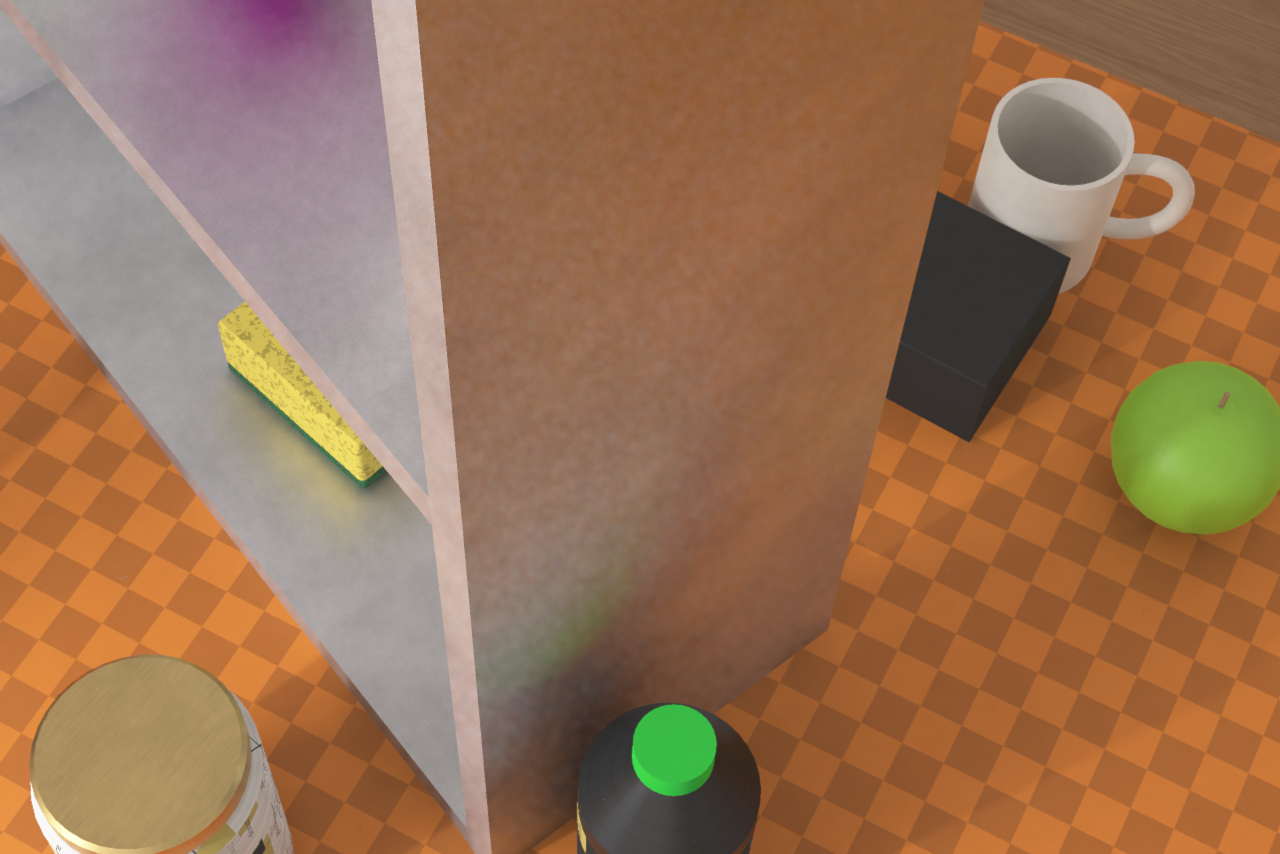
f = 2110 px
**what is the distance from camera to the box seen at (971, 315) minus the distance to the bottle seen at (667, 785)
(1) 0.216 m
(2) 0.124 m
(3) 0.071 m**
1

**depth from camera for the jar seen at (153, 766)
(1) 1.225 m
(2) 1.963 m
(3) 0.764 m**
3

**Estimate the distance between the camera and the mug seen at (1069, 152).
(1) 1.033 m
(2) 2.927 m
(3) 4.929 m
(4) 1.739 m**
1

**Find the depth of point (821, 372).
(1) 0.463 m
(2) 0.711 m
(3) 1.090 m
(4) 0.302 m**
2

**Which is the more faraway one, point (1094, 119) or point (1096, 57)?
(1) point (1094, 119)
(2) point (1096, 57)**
2

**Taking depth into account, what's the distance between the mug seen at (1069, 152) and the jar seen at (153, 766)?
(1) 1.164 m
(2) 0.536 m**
2

